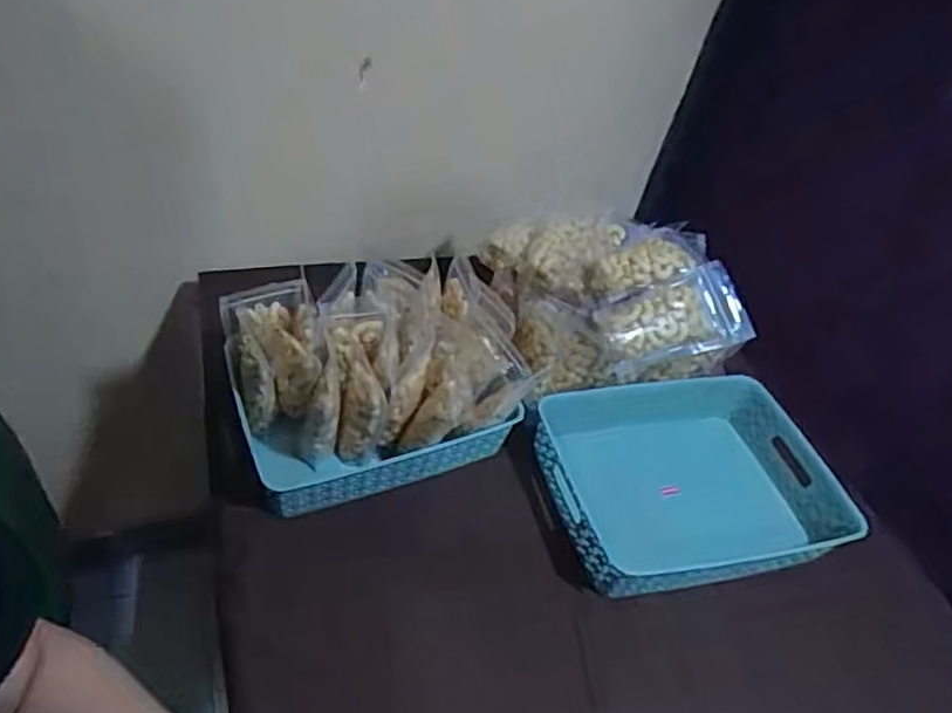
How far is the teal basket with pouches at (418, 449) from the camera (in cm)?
80.8
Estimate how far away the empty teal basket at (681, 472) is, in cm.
80.4
